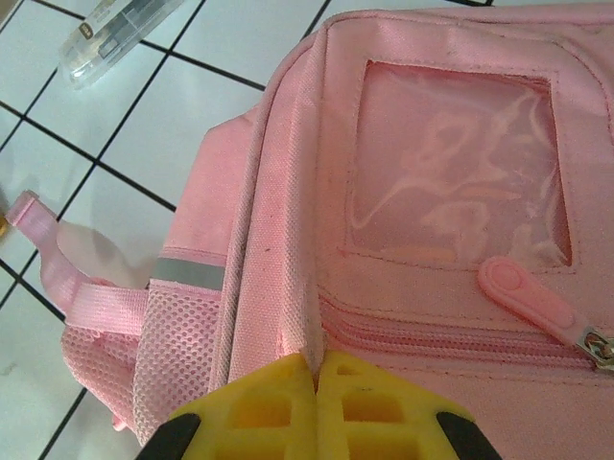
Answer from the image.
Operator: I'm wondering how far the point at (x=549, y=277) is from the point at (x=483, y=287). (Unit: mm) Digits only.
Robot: 27
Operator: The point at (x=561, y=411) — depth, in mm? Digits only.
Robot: 121
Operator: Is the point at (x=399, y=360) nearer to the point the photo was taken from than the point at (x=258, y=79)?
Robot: yes
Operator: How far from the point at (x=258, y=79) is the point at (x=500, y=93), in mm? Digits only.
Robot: 155
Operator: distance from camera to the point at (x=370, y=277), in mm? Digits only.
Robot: 142
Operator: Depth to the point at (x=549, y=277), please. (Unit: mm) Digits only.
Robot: 141
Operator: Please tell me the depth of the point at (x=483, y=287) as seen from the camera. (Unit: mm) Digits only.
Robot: 138
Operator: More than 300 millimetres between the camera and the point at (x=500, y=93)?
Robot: no
